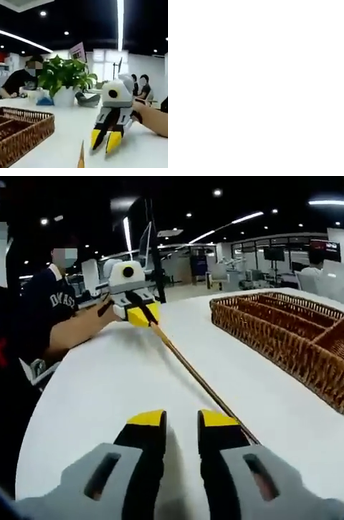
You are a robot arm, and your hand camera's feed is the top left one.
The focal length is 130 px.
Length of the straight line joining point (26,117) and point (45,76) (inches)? The distance is about 15.1 inches.
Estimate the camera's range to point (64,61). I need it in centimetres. Somewhere near 79.1 centimetres.
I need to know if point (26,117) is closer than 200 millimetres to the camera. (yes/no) No
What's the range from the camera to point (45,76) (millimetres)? That's 751 millimetres.
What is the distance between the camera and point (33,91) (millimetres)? Approximately 868 millimetres.
